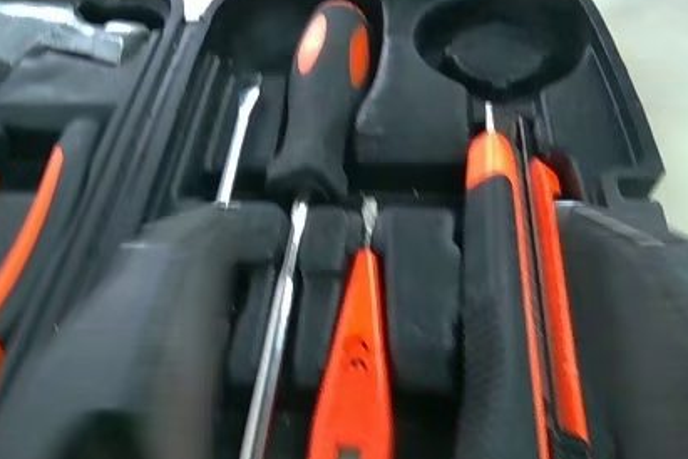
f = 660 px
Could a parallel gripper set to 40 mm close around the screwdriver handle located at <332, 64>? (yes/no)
yes
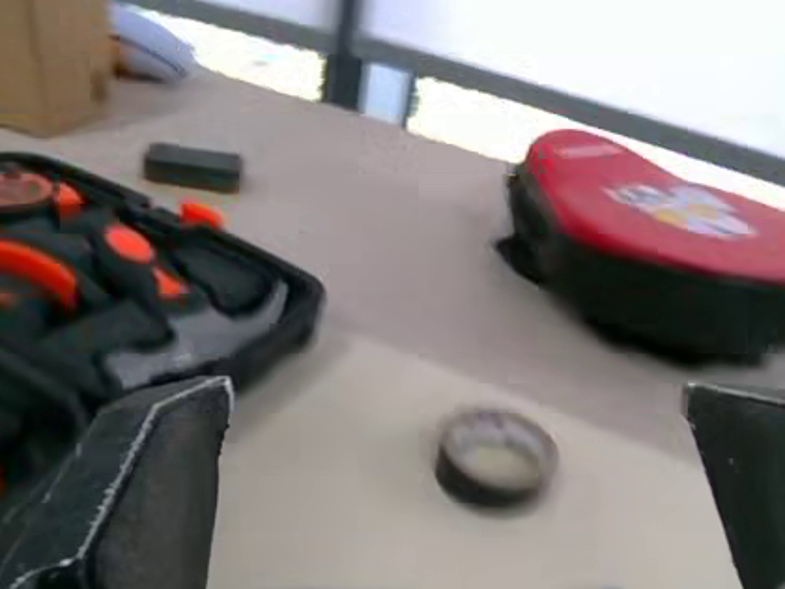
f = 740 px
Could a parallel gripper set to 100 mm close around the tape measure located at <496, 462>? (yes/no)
yes
